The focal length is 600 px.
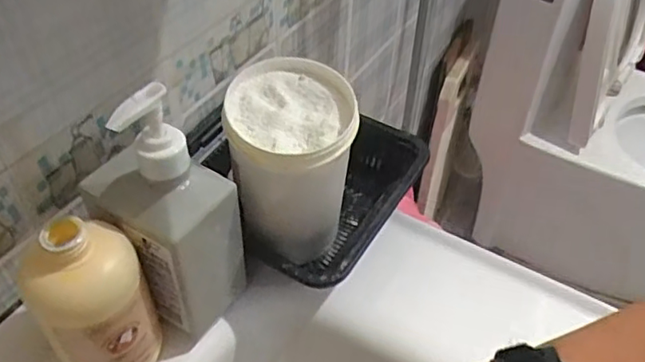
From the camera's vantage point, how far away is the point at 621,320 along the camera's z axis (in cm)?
33.5

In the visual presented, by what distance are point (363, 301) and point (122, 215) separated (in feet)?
0.68

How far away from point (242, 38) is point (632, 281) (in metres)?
1.16

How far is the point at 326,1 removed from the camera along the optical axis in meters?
0.67

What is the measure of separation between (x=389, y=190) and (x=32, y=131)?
0.906ft

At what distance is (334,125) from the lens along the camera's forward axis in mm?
421

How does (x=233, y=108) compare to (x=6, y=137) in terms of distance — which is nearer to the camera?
(x=6, y=137)

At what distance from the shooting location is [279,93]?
43.9 centimetres

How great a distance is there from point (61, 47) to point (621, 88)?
1159 mm

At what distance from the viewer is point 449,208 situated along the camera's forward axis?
1.58 metres

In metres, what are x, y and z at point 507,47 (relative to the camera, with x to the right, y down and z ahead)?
(0.348, -0.252, 1.132)

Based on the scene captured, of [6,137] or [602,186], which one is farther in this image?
[602,186]

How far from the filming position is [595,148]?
113.8 centimetres

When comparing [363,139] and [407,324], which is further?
[363,139]

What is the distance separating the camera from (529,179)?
3.931ft

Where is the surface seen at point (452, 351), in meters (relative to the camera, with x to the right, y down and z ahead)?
(0.104, 0.136, 0.480)

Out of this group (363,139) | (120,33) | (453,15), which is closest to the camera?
(120,33)

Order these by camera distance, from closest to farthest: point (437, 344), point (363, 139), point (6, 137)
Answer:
point (6, 137), point (437, 344), point (363, 139)

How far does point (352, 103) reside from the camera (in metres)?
0.43

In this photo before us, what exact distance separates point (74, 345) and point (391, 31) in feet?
2.11

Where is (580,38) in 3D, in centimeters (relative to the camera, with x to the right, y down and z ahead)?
(50.1, -27.7, 116.6)

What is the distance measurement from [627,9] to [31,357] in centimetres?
108.5

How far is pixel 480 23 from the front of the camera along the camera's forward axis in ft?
4.01
